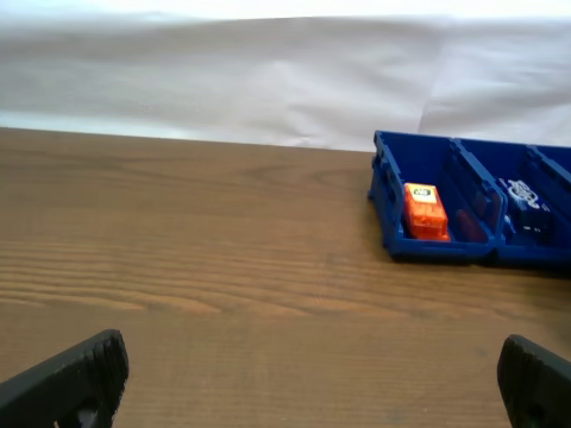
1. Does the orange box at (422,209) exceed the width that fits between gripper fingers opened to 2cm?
Yes
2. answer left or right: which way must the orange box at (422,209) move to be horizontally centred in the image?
Left
